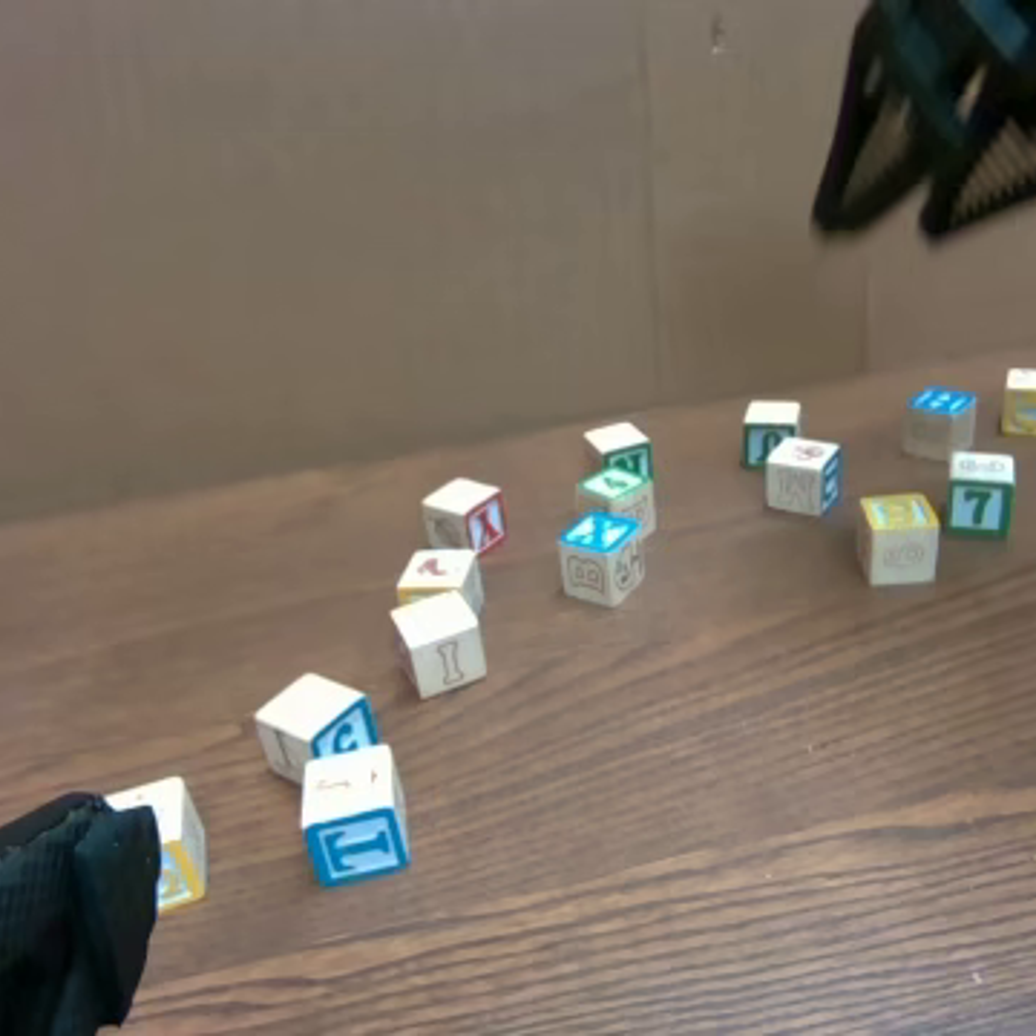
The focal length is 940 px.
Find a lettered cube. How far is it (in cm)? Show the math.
Position in the image: (358, 847)
Edges: (340, 754), (367, 878)
Size in the image = √((367 - 340)² + (878 - 754)²) = 127 px
Physical size ≈ 4.2 cm
Depth = focal length × physical size / size in the image = 940 × 4.2 / 127 = 31.1 cm
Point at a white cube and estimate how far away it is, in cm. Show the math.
Position in the image: (441, 634)
Edges: (425, 598), (455, 685)
Size in the image = √((455 - 425)² + (685 - 598)²) = 92 px
Physical size ≈ 3.9 cm
Depth = focal length × physical size / size in the image = 940 × 3.9 / 92 = 39.8 cm
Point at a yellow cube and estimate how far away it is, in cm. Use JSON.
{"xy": [1034, 387], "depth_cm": 53.9}
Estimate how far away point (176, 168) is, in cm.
54.0
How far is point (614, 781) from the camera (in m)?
0.341
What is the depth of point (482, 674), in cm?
40.1
